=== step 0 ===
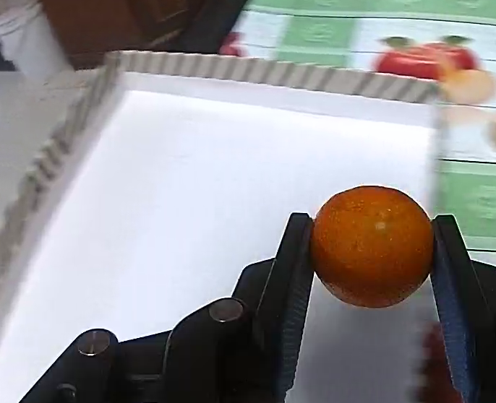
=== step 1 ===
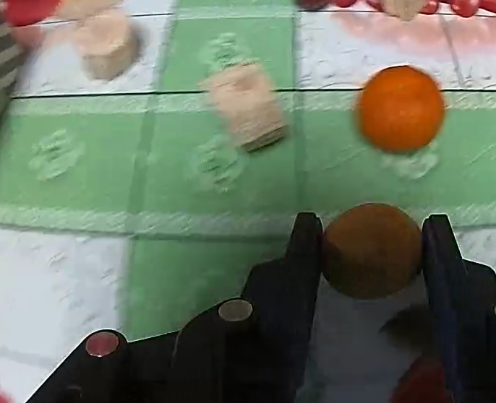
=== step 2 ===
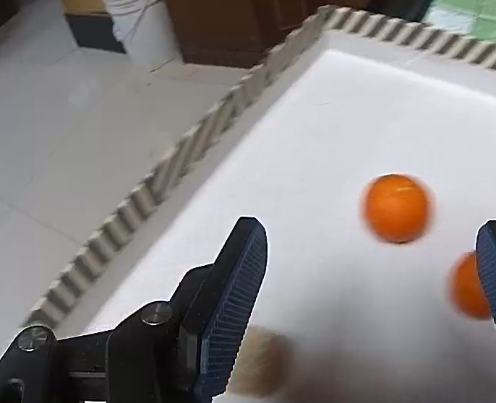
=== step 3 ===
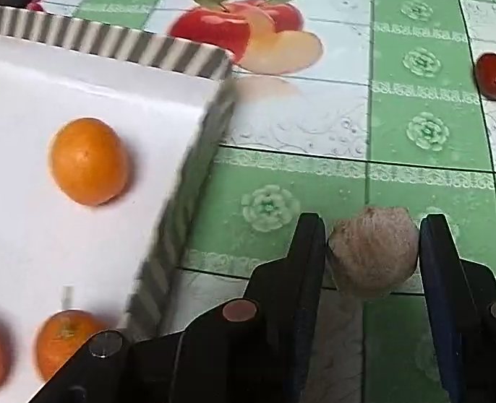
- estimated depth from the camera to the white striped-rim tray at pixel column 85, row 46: 0.199 m
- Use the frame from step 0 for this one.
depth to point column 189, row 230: 0.248 m
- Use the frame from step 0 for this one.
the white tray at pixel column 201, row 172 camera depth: 0.268 m
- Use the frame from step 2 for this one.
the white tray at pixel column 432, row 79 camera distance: 0.269 m
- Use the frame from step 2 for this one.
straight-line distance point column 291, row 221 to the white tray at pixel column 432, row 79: 0.142 m
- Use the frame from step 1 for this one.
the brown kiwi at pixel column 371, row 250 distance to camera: 0.104 m
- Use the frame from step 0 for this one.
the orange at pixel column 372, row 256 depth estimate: 0.102 m
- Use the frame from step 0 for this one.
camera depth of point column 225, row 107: 0.292 m
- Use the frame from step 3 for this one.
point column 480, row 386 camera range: 0.066 m
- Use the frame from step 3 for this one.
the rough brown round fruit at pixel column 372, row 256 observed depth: 0.111 m
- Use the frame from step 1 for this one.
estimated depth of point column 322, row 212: 0.146 m
